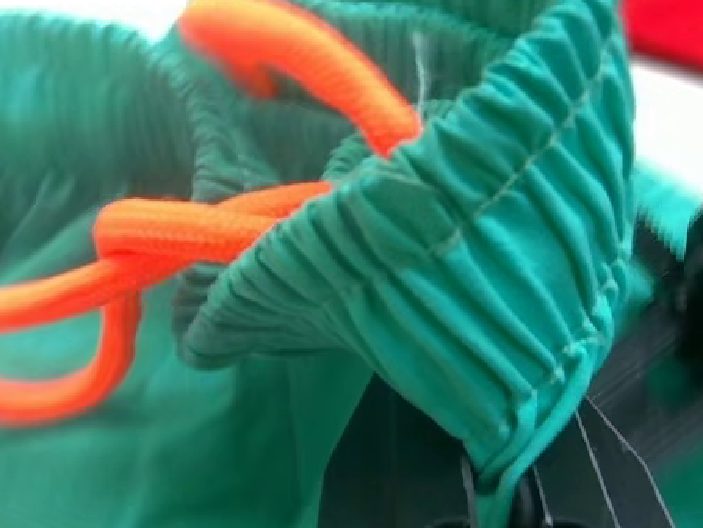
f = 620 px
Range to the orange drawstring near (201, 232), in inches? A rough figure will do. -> 3in
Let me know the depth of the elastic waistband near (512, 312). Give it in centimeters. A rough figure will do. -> 6cm
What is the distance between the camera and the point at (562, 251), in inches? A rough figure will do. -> 2in
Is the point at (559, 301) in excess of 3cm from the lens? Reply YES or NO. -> YES
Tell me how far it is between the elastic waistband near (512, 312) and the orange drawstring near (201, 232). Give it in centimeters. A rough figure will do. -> 3cm
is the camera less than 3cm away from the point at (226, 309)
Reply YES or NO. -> NO
